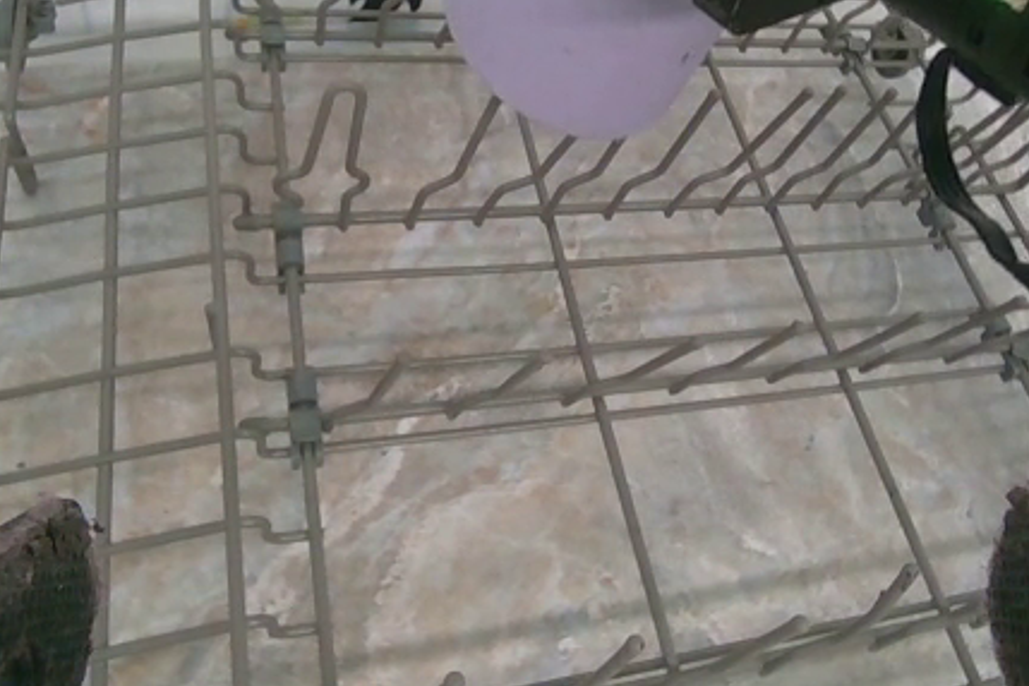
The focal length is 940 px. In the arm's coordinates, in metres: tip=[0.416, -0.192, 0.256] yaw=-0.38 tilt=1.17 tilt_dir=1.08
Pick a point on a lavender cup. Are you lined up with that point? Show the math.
Lavender cup: at (572, 5)
Spot straight below the gripper: below the picture
Gap right in the picture ≈ 0.026 m
Gap up in the picture ≈ 0.174 m
Picture right, in the arm's axes = (cos(yaw), sin(yaw)) = (cos(-0.38), sin(-0.38)) = (0.929, -0.371)
Picture up, in the arm's axes = (-sin(yaw), cos(yaw)) = (0.371, 0.929)
Move = gap right * picture right + gap up * picture up = 0.026 * (0.929, -0.371) + 0.174 * (0.371, 0.929) = (0.089, 0.152) m
New position = tip + move = (0.416, -0.192) + (0.089, 0.152) = (0.505, -0.040) m
Distance to move = sqrt(0.089^2 + 0.152^2) = 0.176 m
Lined up (within 0.02 m)? 0.176 >= 0.02, so no
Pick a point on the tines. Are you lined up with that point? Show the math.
Tines: at (497, 389)
Spot straight below the gripper: below the picture
Gap right in the picture ≈ 0.044 m
Gap up in the picture ≈ 0.150 m
Picture right, in the arm's axes = (cos(yaw), sin(yaw)) = (cos(-0.38), sin(-0.38)) = (0.929, -0.371)
Picture up, in the arm's axes = (-sin(yaw), cos(yaw)) = (0.371, 0.929)
Move = gap right * picture right + gap up * picture up = 0.044 * (0.929, -0.371) + 0.150 * (0.371, 0.929) = (0.097, 0.123) m
New position = tip + move = (0.416, -0.192) + (0.097, 0.123) = (0.513, -0.069) m
Distance to move = sqrt(0.097^2 + 0.123^2) = 0.157 m
Lined up (within 0.02 m)? 0.157 >= 0.02, so no
